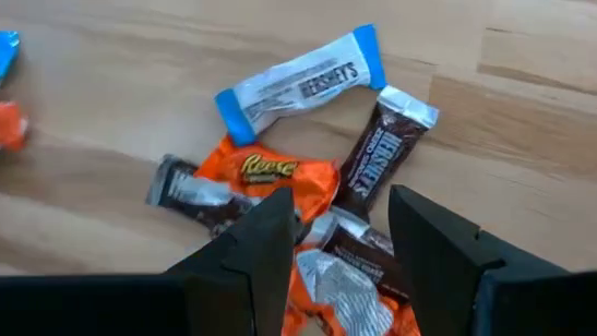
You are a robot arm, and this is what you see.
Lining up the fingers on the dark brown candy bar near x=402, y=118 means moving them 37 millimeters right and 0 millimeters up.
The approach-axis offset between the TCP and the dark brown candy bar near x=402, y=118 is 85 millimeters.
